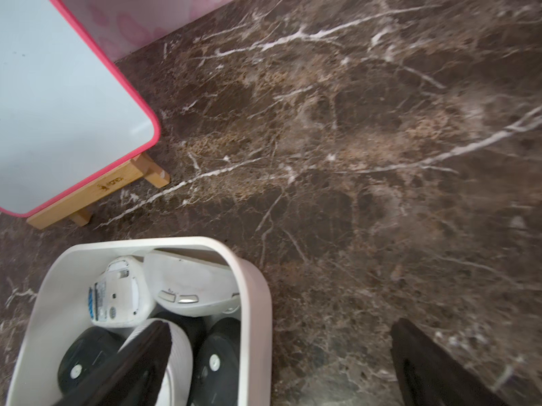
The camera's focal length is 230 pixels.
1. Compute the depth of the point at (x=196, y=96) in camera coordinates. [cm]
The depth is 33.1 centimeters.
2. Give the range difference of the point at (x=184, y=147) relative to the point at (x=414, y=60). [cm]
It's 9.9 centimeters deeper.
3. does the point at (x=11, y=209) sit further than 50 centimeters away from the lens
No.
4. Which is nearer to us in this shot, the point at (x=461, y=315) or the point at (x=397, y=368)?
The point at (x=397, y=368) is closest.
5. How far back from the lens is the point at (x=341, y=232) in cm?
Its depth is about 19.6 centimeters.
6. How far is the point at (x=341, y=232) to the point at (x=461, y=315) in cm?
That's roughly 9.4 centimeters.
